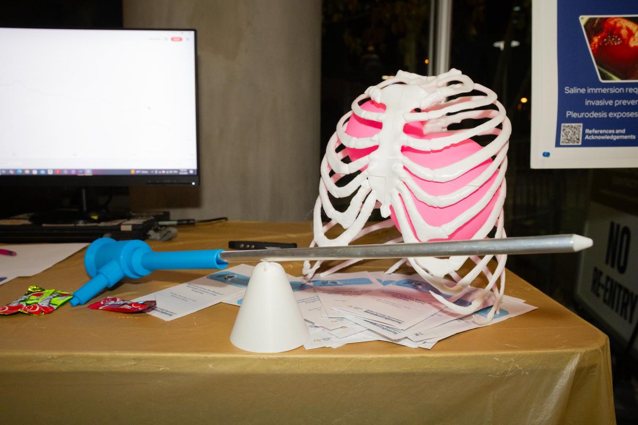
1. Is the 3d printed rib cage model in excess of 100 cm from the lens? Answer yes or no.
no
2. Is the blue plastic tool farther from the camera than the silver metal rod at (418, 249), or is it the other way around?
the blue plastic tool
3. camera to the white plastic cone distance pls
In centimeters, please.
61.6 cm
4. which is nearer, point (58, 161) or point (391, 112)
point (391, 112)
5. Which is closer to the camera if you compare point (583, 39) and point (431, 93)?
point (431, 93)
